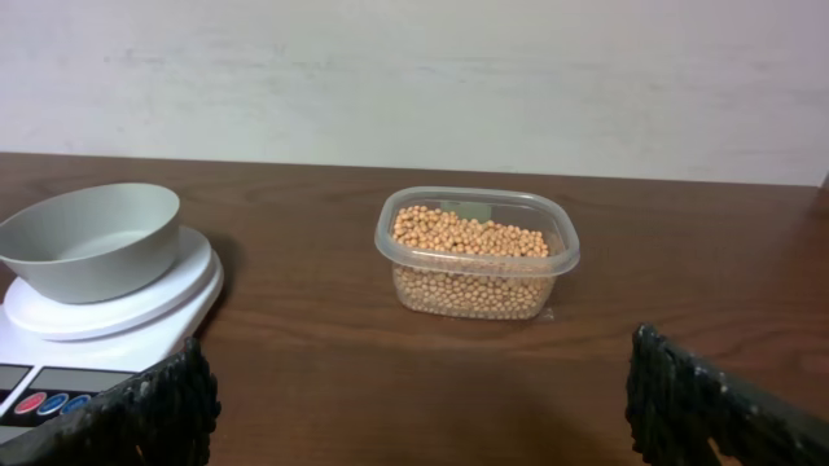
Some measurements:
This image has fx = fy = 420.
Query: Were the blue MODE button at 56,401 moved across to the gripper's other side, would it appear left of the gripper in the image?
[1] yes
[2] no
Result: 2
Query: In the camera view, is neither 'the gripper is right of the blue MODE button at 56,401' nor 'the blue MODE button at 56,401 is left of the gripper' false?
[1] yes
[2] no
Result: 1
